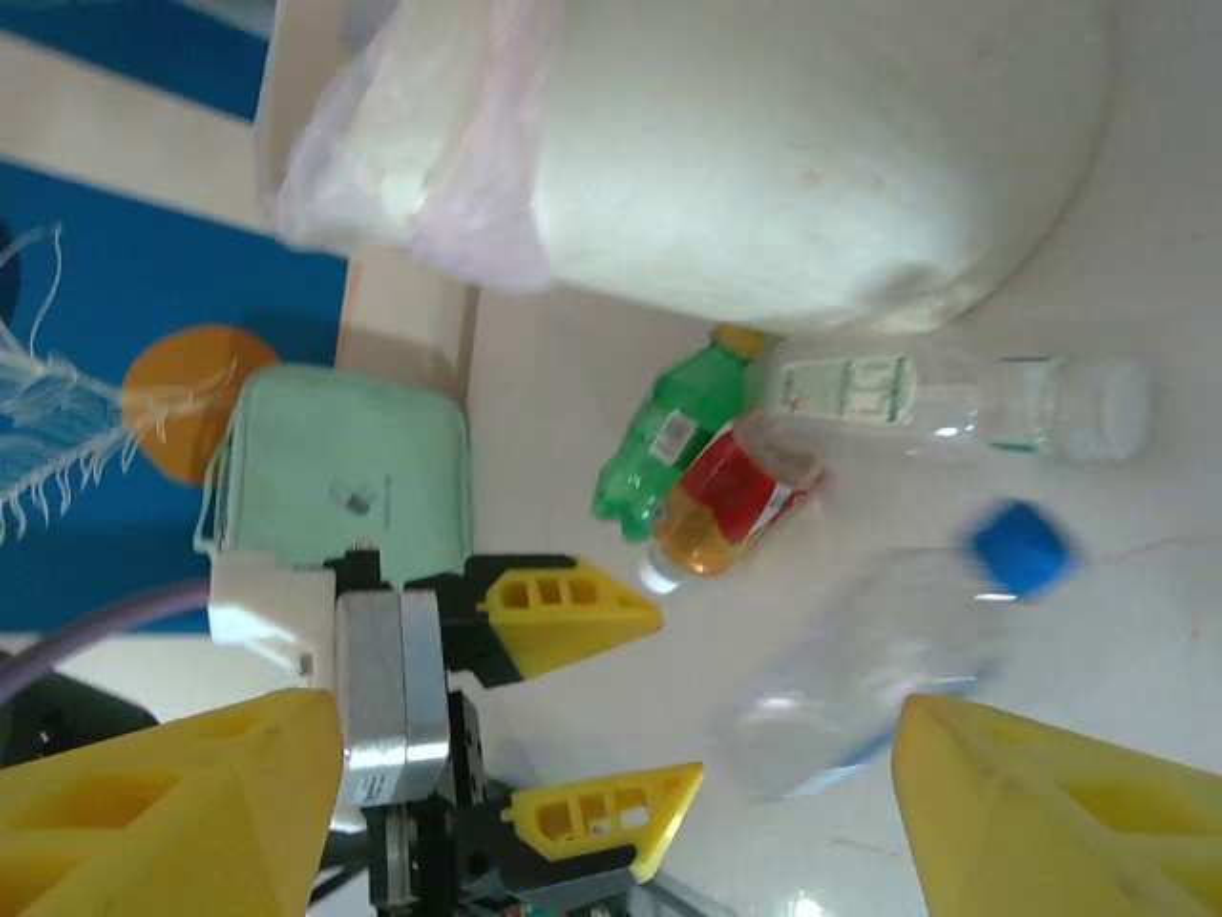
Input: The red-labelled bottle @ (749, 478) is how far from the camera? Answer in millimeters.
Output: About 394 millimeters
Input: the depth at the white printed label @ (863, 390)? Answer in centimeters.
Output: About 34.0 centimeters
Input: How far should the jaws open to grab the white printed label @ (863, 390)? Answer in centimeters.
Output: About 2.9 centimeters
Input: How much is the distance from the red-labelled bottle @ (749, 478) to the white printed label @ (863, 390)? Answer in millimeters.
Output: About 80 millimeters
